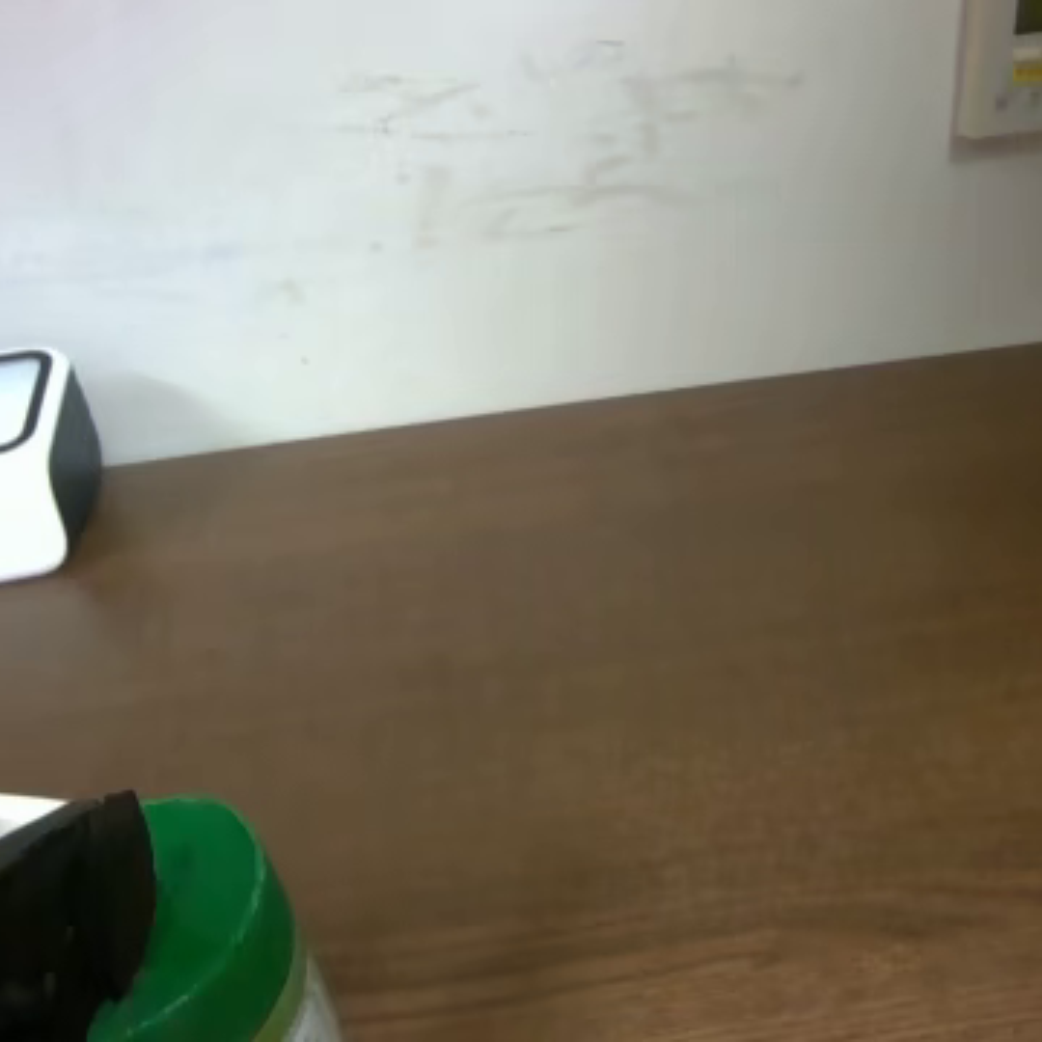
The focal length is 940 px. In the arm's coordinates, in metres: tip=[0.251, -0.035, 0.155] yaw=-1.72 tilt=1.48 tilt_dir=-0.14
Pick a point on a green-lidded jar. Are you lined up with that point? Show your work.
Green-lidded jar: pixel (227, 985)
Going straight down, the gripper lands: below the picture
Error right in the picture ≈ -0.083 m
Error up in the picture ≈ 0.051 m
Picture right, in the arm's axes = (cos(yaw), sin(yaw)) = (cos(-1.72), sin(-1.72)) = (-0.149, -0.989)
Picture up, in the arm's axes = (-sin(yaw), cos(yaw)) = (0.989, -0.149)
Move = error right × picture right + error up × picture up = -0.083 × (-0.149, -0.989) + 0.051 × (0.989, -0.149) = (0.063, 0.074) m
Target = tip + move = (0.251, -0.035) + (0.063, 0.074) = (0.314, 0.039) m
Distance to move = √(0.063² + 0.074²) = 0.097 m
Lined up (within 0.02 m)? 0.097 ≥ 0.02, so no
